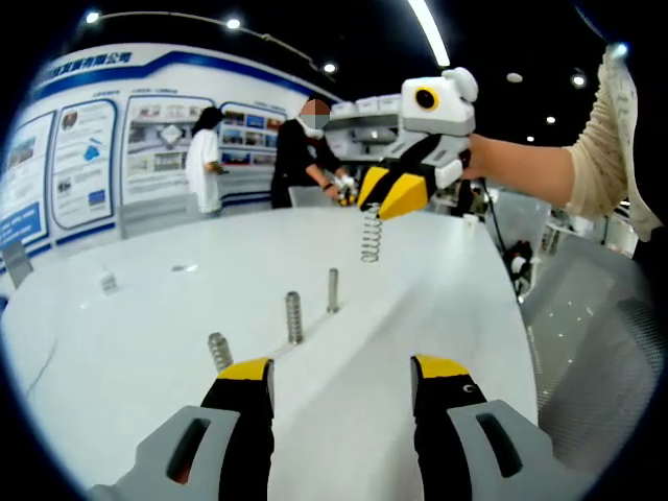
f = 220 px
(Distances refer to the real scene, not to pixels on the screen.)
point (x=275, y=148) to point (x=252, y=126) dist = 429 mm.
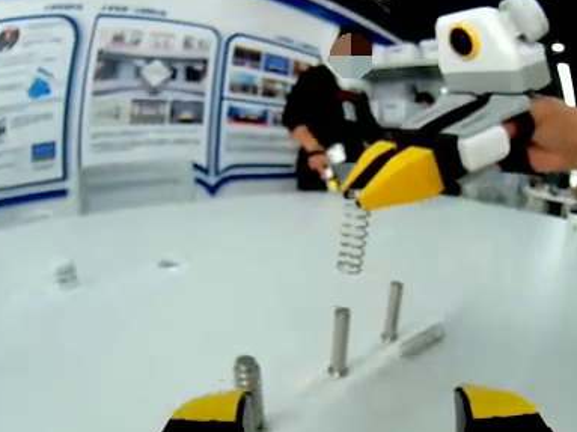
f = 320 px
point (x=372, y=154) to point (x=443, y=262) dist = 384 mm.
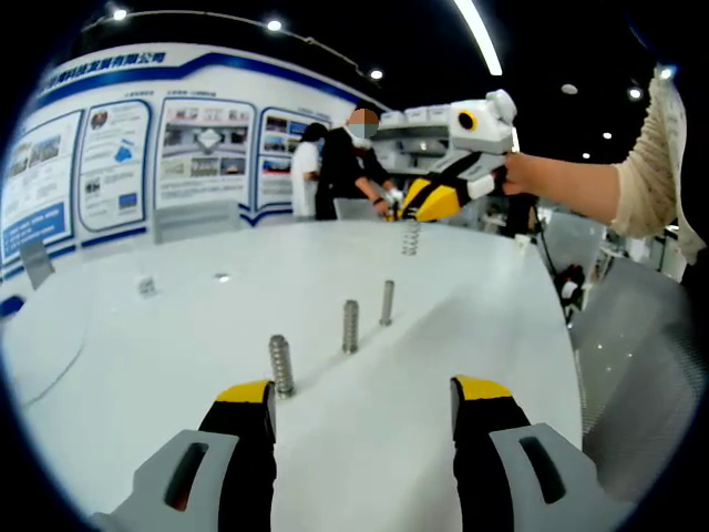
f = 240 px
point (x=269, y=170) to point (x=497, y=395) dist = 2439 mm.
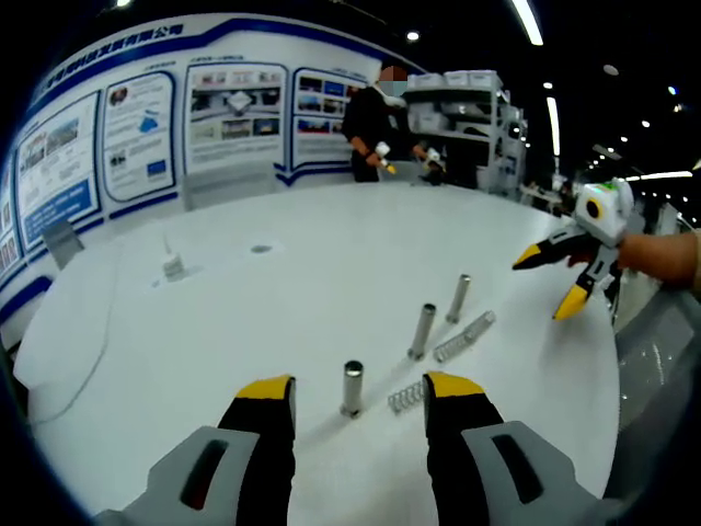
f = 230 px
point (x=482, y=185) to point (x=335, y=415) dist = 2432 mm.
